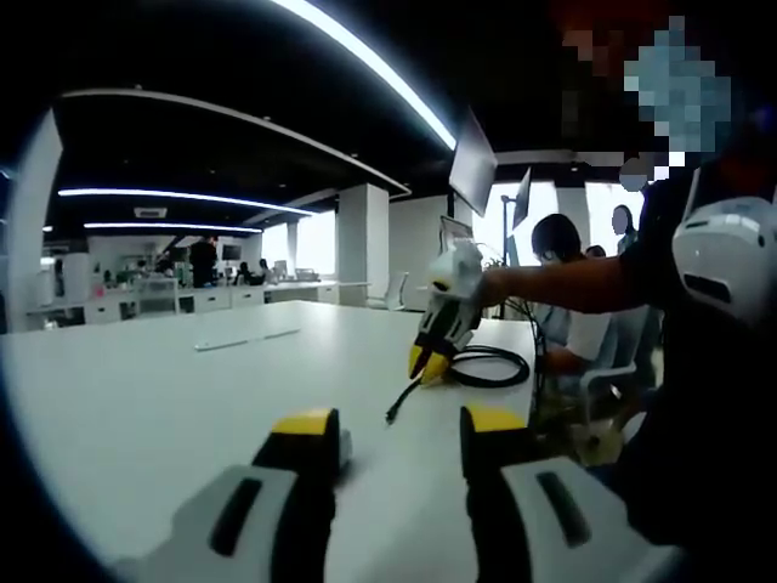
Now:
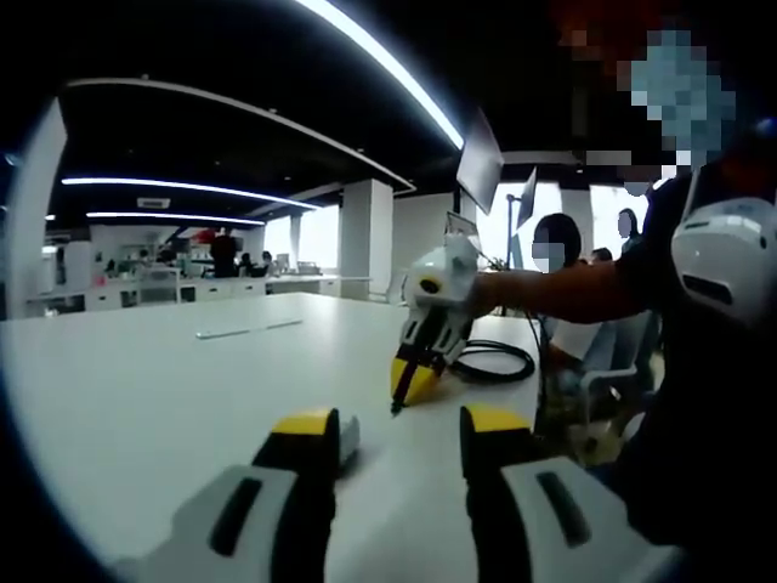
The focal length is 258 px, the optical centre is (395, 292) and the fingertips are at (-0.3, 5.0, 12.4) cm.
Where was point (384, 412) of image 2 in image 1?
[380, 419]
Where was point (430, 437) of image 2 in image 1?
[429, 439]
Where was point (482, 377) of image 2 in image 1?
[476, 382]
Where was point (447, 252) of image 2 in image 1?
[454, 256]
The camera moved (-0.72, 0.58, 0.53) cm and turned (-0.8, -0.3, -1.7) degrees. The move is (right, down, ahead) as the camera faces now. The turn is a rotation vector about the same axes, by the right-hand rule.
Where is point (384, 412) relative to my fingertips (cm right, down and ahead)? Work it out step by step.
Same point in image 1: (380, 419)
Lens distortion: small
Without the rotation = (380, 419) rotated by (0.8, 0.3, 1.7) degrees = (378, 414)
Shift in x = 378 - 384 = -6 px, too small to triangulate
Depth by eye ≈ 25.1 cm
Right of the camera ≈ -1.2 cm
Down from the camera ≈ 12.7 cm
Offset = (right, down, depth) - fingertips = (-1.2, 12.7, 25.1) - (-0.3, 5.0, 12.4) = (-0.9, 7.7, 12.7) cm
Between the fingers? no
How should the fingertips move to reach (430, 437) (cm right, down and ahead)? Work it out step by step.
Same point in image 1: (429, 439)
Lens distortion: too large to triangulate
Depth by eye ≈ 20.6 cm
Right of the camera ≈ 3.2 cm
Down from the camera ≈ 13.2 cm
Offset = (right, down, depth) - fingertips = (3.2, 13.2, 20.6) - (-0.3, 5.0, 12.4) = (3.5, 8.2, 8.2) cm
Between the fingers? no
